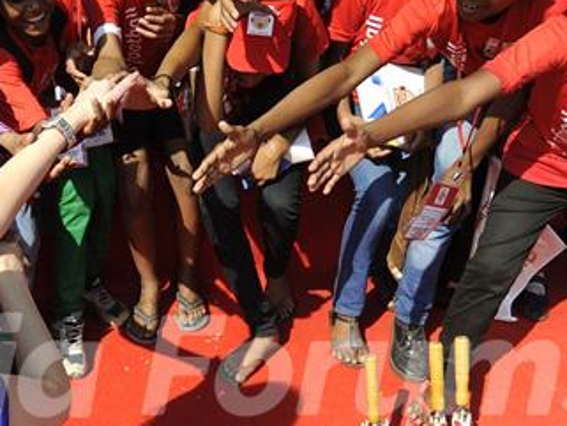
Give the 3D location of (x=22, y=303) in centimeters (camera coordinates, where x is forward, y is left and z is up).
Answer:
(154, 49, -17)

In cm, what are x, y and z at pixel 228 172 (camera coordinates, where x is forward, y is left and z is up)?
(244, 16, 12)

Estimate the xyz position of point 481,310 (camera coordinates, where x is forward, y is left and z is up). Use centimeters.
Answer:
(279, -63, -31)

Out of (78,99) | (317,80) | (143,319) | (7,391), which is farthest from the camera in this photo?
(143,319)

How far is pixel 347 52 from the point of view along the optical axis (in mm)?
2968

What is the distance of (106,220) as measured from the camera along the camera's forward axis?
299cm

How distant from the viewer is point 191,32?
2.82m

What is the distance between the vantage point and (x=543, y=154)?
2.68 meters

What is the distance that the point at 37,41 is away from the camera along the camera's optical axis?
8.84ft

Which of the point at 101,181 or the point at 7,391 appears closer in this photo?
the point at 7,391

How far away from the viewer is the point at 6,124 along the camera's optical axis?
258 centimetres

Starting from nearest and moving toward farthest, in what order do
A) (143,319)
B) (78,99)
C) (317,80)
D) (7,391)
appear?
(7,391) < (78,99) < (317,80) < (143,319)

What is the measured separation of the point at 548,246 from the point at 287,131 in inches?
39.1

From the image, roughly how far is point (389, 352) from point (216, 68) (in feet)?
3.98

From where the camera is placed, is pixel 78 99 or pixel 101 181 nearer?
pixel 78 99

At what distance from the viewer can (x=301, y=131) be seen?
9.30 feet

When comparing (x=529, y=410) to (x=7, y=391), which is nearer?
(x=7, y=391)

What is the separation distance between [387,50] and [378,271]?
3.28 ft

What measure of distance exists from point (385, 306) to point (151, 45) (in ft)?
4.43

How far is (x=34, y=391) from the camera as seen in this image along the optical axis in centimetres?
148

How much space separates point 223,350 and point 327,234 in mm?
743

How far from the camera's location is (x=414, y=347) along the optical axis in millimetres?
3040

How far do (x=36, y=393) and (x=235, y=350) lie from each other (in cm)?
153
